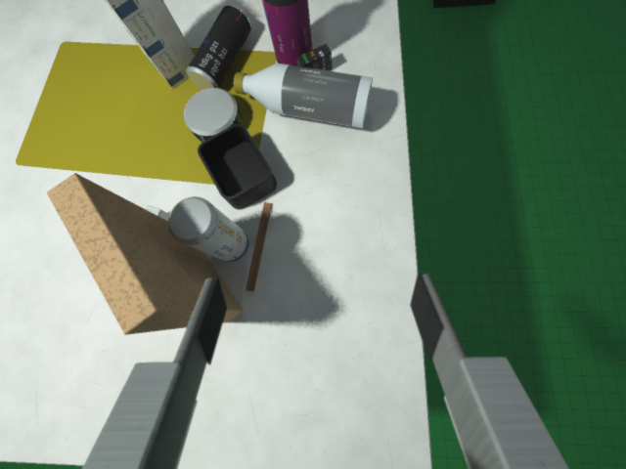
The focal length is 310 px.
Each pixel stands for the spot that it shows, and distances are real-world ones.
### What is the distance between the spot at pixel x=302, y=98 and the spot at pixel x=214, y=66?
16.1 centimeters.

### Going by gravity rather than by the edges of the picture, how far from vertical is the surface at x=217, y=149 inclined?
1 deg.

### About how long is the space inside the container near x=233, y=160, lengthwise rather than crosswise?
9.5 centimeters.

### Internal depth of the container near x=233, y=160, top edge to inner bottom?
4.2 centimeters.

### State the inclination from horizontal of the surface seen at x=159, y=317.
90 deg.

